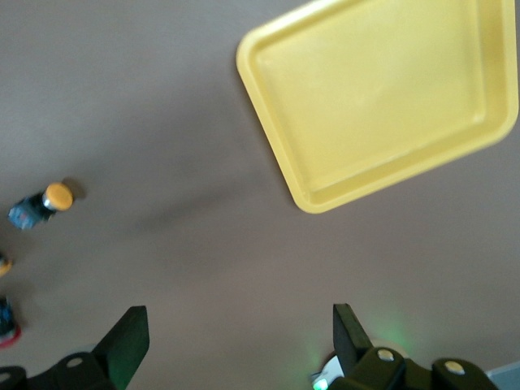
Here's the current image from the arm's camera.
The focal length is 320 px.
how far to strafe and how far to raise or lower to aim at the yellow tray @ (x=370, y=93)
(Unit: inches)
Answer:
6.4 inches to the right, then 6.7 inches up
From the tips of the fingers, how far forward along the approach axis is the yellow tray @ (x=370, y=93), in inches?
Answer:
11.2 inches
